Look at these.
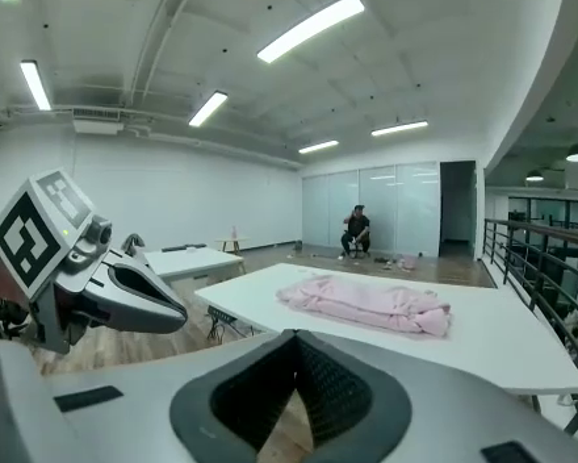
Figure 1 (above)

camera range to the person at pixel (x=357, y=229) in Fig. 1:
457 centimeters.
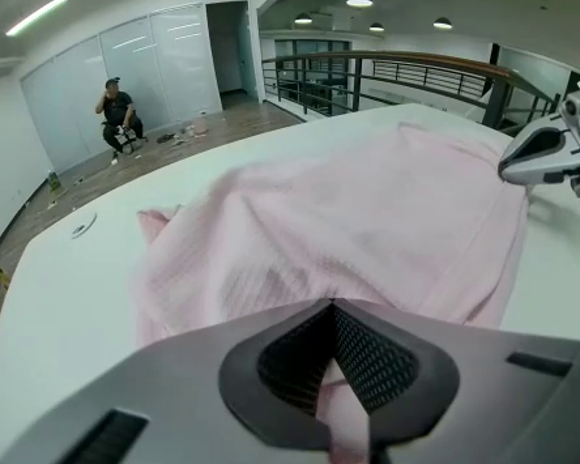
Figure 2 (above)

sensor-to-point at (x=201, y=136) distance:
287 centimeters.
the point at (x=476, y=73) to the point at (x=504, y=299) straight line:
122 centimeters.
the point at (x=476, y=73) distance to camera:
52 centimeters.
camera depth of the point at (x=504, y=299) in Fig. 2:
11 centimeters.
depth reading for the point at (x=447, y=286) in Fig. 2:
13 centimeters.
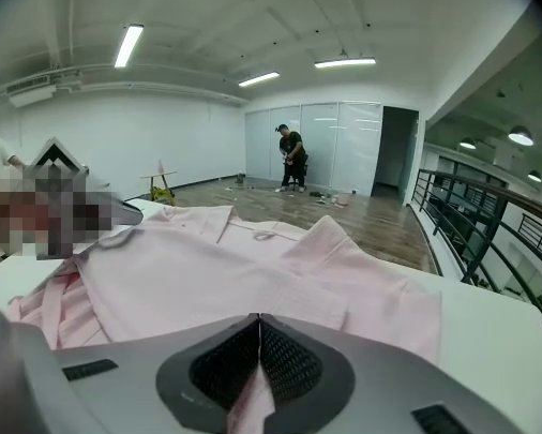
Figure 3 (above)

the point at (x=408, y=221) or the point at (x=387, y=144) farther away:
The point at (x=387, y=144).
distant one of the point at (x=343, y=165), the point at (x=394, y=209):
The point at (x=343, y=165).
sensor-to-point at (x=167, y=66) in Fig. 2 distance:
301 centimeters.
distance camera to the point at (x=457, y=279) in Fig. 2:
13 centimeters.
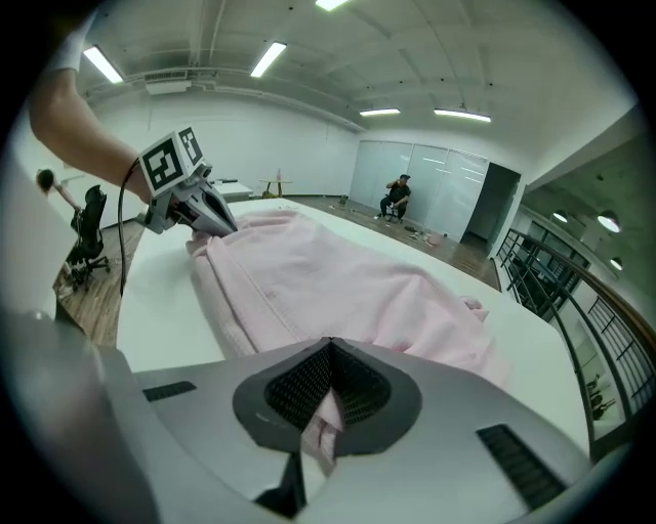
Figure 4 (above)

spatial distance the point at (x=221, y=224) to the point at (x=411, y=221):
523 centimeters.
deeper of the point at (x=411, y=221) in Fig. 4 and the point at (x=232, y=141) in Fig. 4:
The point at (x=411, y=221) in Fig. 4.
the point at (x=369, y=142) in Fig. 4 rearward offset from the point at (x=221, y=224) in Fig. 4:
440 centimeters.
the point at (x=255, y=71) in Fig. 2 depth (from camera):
366 centimeters.
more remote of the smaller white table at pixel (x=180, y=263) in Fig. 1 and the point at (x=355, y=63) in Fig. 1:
The point at (x=355, y=63) in Fig. 1.
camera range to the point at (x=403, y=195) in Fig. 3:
371 centimeters.
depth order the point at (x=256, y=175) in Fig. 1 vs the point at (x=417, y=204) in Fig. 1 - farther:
The point at (x=256, y=175) in Fig. 1.
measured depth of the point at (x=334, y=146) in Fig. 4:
457 centimeters.
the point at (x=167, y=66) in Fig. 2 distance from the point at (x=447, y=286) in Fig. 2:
519 centimeters.
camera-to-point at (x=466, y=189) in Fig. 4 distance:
311 centimeters.
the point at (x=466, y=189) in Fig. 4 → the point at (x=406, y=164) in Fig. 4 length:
196 centimeters.
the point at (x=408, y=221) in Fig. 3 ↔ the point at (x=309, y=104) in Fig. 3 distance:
395 centimeters.
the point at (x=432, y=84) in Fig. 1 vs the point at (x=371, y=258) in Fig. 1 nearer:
The point at (x=432, y=84) in Fig. 1.
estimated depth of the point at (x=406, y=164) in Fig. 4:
405 centimeters.
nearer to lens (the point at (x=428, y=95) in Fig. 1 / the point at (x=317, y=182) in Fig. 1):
The point at (x=428, y=95) in Fig. 1.
